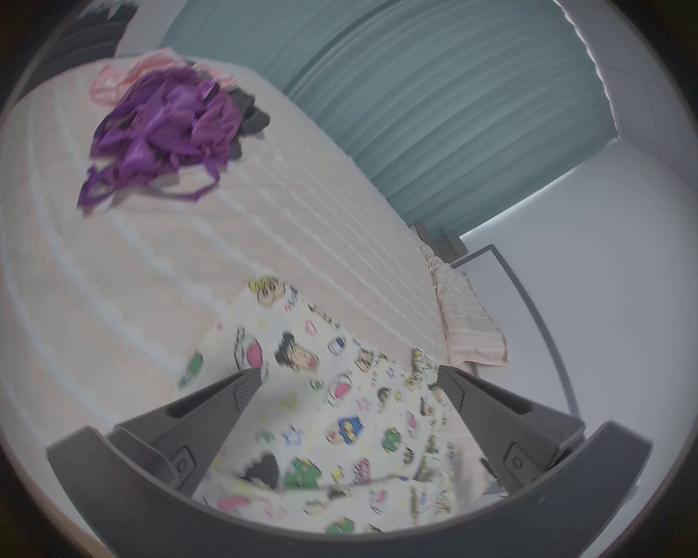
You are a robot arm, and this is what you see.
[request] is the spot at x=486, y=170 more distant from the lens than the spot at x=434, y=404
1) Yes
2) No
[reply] 1
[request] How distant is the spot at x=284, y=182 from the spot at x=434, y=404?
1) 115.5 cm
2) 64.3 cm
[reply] 2
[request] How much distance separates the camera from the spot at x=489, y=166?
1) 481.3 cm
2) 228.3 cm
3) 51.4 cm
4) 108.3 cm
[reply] 4
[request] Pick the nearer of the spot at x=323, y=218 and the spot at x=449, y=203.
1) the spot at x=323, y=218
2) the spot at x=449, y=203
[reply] 1
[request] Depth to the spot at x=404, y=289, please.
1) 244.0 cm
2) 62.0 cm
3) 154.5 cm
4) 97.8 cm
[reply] 2
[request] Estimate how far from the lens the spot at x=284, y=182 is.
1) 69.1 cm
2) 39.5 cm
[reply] 2
